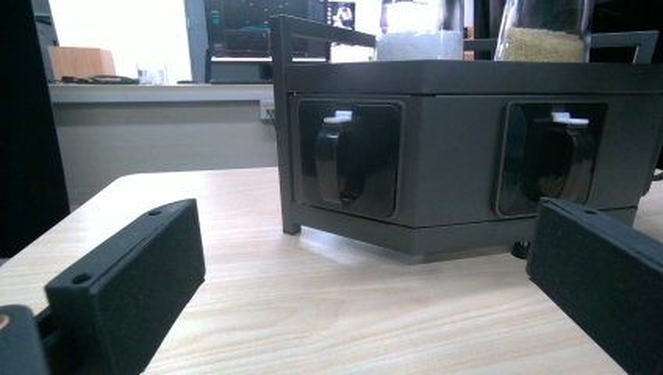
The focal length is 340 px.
Of the surface at [183, 150] and the surface at [236, 308], the one sitting further away is the surface at [183, 150].
The photo places the surface at [551, 85] at a depth of twenty-one centimetres.
Along the camera's viewing axis, the surface at [635, 17] is one hundred twenty-two centimetres out.
The actual distance between the surface at [635, 17] and the surface at [236, 308] is close to one hundred sixty-nine centimetres.
The camera sees the surface at [313, 85] at a depth of twenty-two centimetres.
Relative to the camera, the surface at [297, 80] sits at a depth of twenty-three centimetres.
Measured point to point, the surface at [297, 80] and the surface at [183, 150] are one hundred forty-eight centimetres apart.
